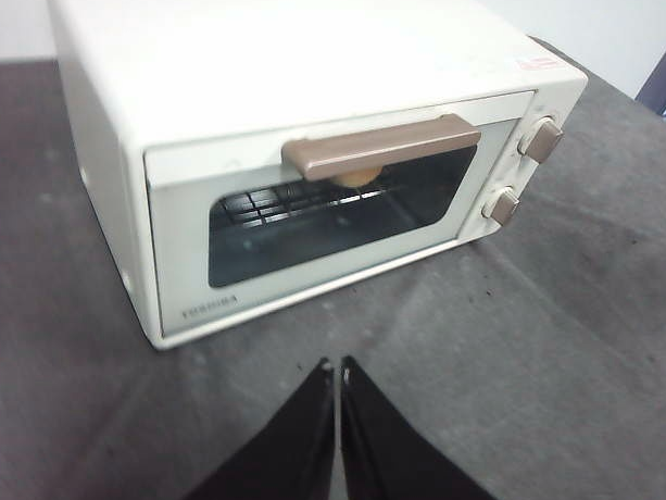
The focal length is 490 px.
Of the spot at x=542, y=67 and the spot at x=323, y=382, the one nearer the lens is the spot at x=323, y=382.
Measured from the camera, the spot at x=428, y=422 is 15.3 in away.
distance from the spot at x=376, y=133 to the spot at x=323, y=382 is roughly 8.7 in
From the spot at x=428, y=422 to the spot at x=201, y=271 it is 8.4 in.
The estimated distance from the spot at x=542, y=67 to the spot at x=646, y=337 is 11.9 in.
